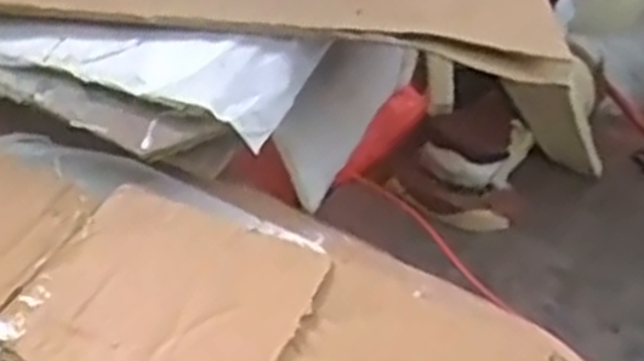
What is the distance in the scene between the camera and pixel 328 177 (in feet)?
3.558

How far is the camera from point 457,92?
1.955 meters

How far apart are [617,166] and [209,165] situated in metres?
1.331

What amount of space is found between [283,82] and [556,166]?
1.121m

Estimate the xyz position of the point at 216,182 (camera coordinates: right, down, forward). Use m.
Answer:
(-0.108, 0.002, 0.962)

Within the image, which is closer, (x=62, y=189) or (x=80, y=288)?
(x=80, y=288)

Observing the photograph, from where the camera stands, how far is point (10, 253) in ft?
2.707

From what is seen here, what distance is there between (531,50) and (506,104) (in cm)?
85.8

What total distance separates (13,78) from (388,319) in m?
0.459

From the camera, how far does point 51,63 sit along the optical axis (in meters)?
0.946

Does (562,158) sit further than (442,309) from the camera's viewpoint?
Yes

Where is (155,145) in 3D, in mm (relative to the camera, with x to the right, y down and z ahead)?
(-163, -34, 918)

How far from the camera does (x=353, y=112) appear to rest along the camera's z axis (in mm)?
1196

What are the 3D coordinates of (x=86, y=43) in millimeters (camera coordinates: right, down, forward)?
(-245, -145, 967)

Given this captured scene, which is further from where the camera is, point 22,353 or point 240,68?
point 240,68

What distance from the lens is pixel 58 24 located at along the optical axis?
3.199 ft

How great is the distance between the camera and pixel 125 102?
94.5 cm

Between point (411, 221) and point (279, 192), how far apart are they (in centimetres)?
74.0

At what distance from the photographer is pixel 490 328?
868 mm

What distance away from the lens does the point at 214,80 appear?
0.971 meters

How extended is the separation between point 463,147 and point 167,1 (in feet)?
3.619

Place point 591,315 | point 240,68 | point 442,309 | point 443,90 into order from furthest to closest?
point 443,90
point 591,315
point 240,68
point 442,309

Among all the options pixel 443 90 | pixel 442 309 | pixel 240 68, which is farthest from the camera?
pixel 443 90
